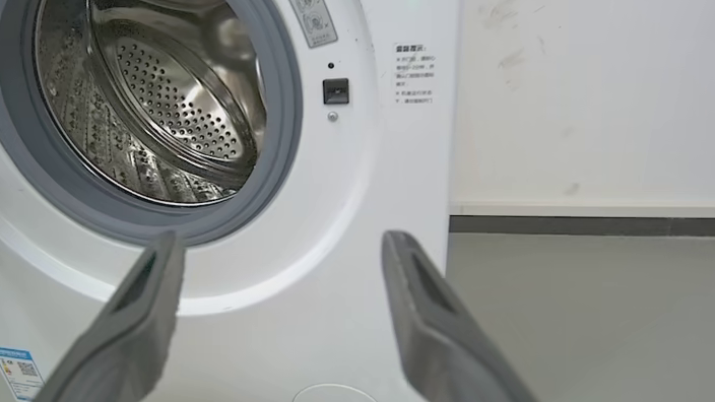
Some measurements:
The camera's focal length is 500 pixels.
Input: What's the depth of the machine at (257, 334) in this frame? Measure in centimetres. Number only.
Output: 55.7
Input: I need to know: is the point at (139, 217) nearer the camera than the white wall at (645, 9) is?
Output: Yes
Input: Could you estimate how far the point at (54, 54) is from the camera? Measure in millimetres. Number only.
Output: 585
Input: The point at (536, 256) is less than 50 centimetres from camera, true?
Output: No
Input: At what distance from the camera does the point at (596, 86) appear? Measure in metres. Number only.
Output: 0.999
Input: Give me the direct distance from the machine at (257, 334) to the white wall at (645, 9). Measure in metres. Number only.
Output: 0.852
